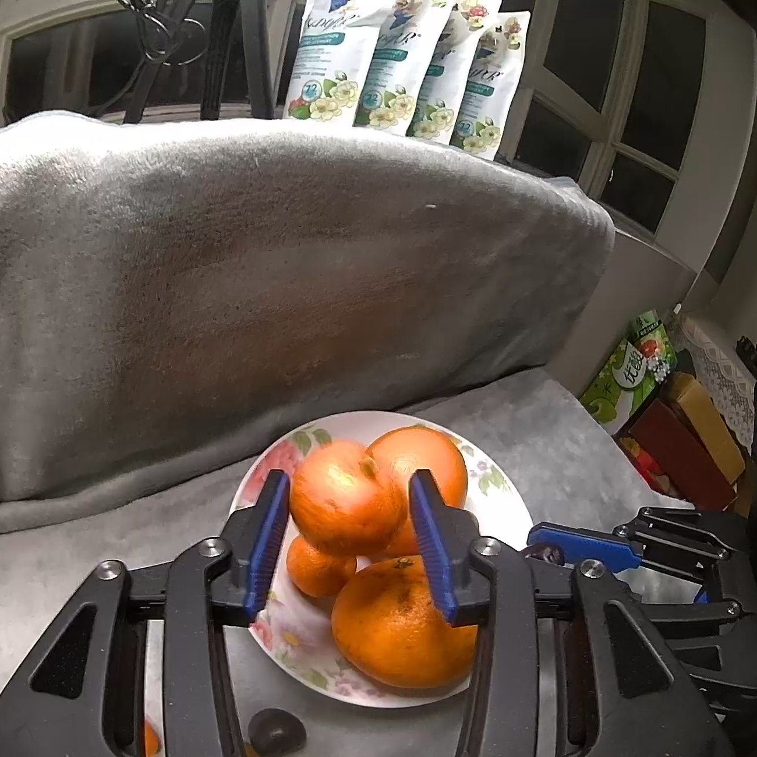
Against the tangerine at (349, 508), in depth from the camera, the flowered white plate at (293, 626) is farther.
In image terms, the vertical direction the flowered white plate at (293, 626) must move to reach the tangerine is up.
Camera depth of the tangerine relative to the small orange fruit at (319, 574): closer.
